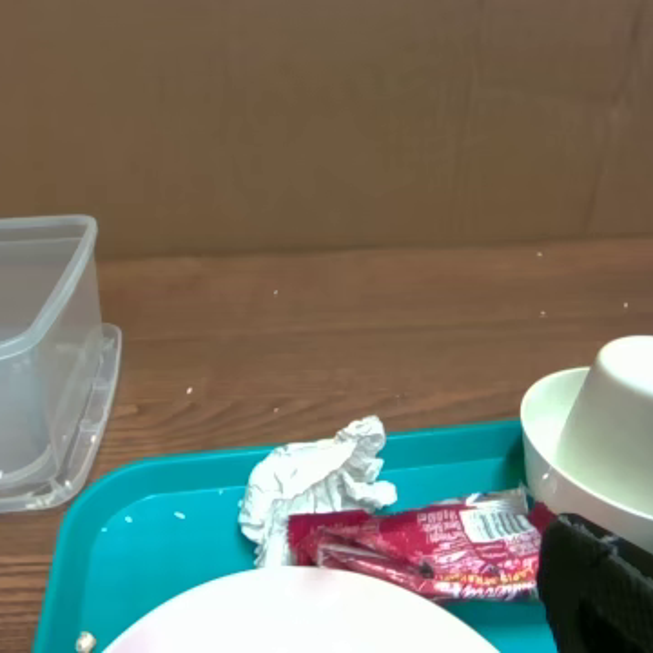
Operator: Which way, left or right, would I slide the gripper in a photo edit to move it away from the red wrapper?
Robot: left
Operator: Suppose the red wrapper gets carried past the cup to its far side. Would it go right or left across the image?
Robot: right
Operator: To get the cup closer to the gripper, should someone slide it left or right in the camera image?
Robot: left
